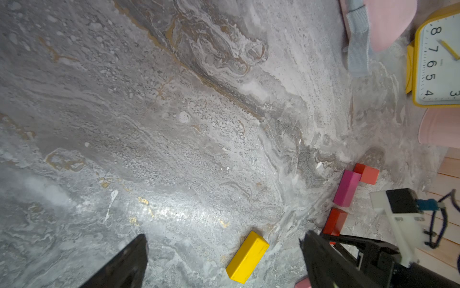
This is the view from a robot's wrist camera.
Question: how much left or right till im lined up with the red block @ (369, 173)
Roughly is fine.
Answer: 0.26 m right

Question: Looking at the wrist camera feed, what's the up/down separation between the yellow block @ (251, 251) and the gripper's pointing line? Roughly is fine.
Answer: 0.12 m down

Question: Please report the distance between the lens and the yellow block @ (251, 251). Roughly is fine.
Answer: Around 0.21 m

Question: In this wrist-cam shot, is the pink block @ (350, 178) on the left or the right side of the fingers?
Answer: Right

Question: How much reach is still needed along the approach axis to get level with the red block @ (369, 173)? Roughly is fine.
Answer: Around 0.18 m

Question: Which way must you shift to be aligned with the yellow block @ (251, 251): left or right?
Answer: Right

